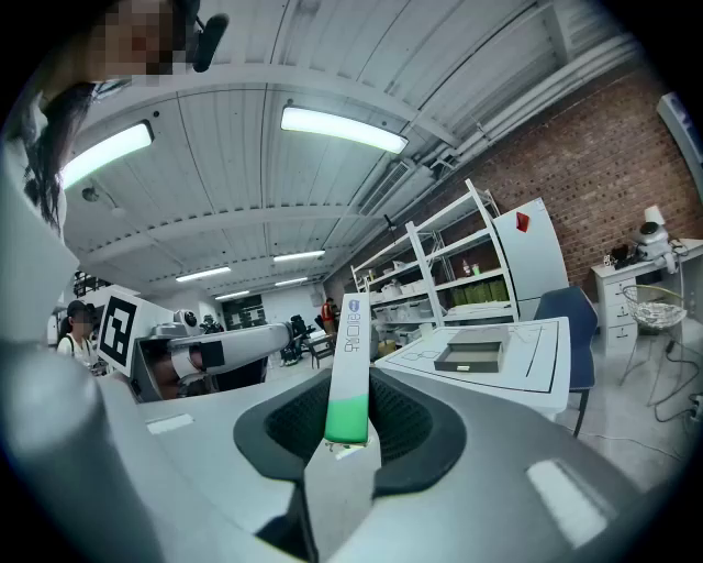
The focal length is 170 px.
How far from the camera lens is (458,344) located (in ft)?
2.04

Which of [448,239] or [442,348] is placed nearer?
[442,348]

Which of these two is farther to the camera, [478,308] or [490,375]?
[478,308]

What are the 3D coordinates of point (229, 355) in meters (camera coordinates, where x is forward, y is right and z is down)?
(0.111, -0.100, 0.058)

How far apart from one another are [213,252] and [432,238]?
13.837 feet

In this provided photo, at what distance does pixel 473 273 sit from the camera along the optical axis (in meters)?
1.64

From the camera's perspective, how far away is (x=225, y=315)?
5.05m

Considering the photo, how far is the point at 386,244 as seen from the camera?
3636 millimetres

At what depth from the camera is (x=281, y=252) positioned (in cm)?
405.2

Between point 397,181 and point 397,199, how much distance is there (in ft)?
1.51

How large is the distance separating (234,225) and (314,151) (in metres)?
1.59

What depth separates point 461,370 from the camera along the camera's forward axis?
472 mm

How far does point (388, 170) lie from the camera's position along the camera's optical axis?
214.7 cm

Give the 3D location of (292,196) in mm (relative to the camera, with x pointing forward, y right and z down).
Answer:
(2244, -885, -1314)

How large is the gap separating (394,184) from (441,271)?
1552 millimetres

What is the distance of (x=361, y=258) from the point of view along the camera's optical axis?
180.90 inches

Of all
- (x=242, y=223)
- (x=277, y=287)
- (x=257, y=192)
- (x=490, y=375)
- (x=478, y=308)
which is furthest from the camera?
(x=277, y=287)

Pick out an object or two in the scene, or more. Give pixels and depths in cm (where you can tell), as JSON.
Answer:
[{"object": "tabletop", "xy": [539, 340]}, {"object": "open box", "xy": [473, 354], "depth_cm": 55.0}]
